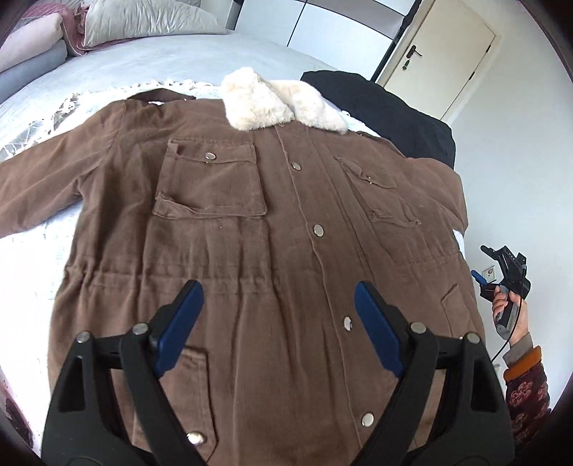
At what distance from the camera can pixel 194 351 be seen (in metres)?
0.15

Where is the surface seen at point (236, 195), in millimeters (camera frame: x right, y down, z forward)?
(-48, -37, 252)

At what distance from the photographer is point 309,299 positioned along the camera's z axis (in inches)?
8.08

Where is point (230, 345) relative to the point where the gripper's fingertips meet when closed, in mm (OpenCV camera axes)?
(-39, 63, 31)

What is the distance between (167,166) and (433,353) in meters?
0.29

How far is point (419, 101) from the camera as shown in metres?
1.75

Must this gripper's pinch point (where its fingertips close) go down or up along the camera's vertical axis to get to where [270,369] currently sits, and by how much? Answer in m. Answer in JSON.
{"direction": "down", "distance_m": 0.083}

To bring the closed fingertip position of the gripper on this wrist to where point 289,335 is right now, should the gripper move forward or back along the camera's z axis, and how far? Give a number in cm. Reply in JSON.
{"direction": "forward", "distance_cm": 4.9}

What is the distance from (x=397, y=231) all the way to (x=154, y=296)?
326 millimetres

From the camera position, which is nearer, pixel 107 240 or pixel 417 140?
pixel 107 240

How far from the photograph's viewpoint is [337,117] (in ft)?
1.38

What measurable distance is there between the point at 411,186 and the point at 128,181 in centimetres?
50.5

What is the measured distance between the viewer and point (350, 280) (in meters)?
0.23

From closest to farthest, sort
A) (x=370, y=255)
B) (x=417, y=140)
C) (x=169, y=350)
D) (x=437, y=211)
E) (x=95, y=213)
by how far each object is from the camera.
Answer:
(x=169, y=350), (x=95, y=213), (x=370, y=255), (x=437, y=211), (x=417, y=140)

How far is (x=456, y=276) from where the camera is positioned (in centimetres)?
28.0

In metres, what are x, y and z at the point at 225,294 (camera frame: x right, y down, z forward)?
(-0.046, 0.059, 0.185)

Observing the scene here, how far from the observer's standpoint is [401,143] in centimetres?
54.4

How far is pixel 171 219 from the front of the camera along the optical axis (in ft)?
0.68

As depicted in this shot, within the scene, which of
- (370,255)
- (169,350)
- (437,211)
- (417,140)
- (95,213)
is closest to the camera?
(169,350)

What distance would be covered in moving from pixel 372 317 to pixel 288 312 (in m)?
0.12

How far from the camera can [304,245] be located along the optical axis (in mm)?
243

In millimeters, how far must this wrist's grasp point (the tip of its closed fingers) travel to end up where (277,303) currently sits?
71

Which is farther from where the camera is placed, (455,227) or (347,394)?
(455,227)

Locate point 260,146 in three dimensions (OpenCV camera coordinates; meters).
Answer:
(-0.026, -0.123, 0.320)

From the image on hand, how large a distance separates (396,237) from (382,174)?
158 millimetres

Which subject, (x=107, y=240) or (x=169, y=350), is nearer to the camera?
(x=169, y=350)

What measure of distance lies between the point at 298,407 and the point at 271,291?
11.3 cm
